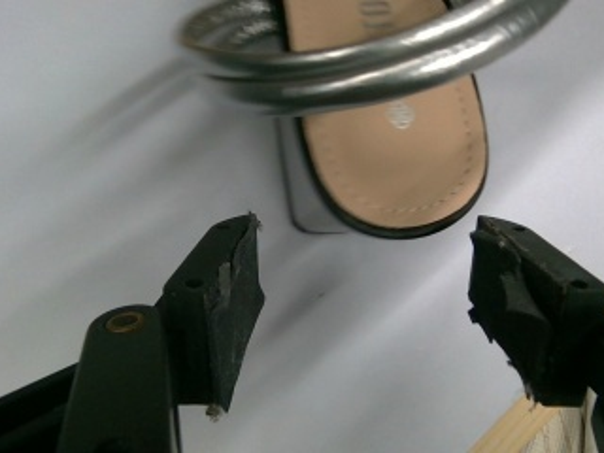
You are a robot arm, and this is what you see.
Q: Can you tell how far point (244, 391) is from the camera in inches?
A: 5.9
Q: Can you tell how far point (538, 36) is from the camera in inches?
A: 6.7
Q: Can you tell how far point (503, 244) is from the camera in inches?
A: 3.5
Q: Can you tell how far point (12, 367) is from the camera in inches?
A: 5.6
Q: Can you tell how far point (89, 151) is from the camera in inches?
A: 5.8
